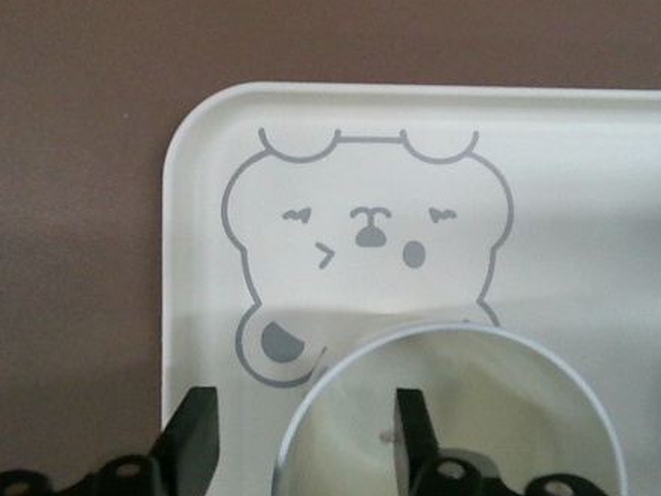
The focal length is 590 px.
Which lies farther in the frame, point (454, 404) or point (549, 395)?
point (454, 404)

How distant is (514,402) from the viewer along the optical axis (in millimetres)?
181

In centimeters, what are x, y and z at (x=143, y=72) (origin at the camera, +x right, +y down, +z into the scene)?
(-6.7, -6.3, 20.7)

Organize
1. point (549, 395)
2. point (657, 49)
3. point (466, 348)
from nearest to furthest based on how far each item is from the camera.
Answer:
point (549, 395) → point (466, 348) → point (657, 49)

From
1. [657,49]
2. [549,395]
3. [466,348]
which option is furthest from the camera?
[657,49]

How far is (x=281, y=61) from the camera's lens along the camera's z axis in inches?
8.24

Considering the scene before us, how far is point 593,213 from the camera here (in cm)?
21.3

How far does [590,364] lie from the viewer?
0.214 meters

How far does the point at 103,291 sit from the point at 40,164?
0.164 ft

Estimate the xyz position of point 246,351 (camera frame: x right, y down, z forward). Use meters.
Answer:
(-0.029, 0.036, 0.208)

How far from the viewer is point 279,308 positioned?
0.208m

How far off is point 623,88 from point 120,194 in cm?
18.9

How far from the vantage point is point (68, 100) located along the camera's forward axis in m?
0.206

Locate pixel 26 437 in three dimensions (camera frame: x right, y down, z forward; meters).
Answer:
(-0.105, 0.065, 0.207)

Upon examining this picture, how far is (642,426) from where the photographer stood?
21.5 centimetres

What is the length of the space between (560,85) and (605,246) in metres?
0.062

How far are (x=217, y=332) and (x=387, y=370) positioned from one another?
0.060 metres

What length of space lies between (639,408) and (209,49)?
20.4 cm

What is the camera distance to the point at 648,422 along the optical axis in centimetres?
21.5

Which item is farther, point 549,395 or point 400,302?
point 400,302

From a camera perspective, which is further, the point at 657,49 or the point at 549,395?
the point at 657,49

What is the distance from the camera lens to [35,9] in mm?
205

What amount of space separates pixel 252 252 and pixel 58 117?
0.083m
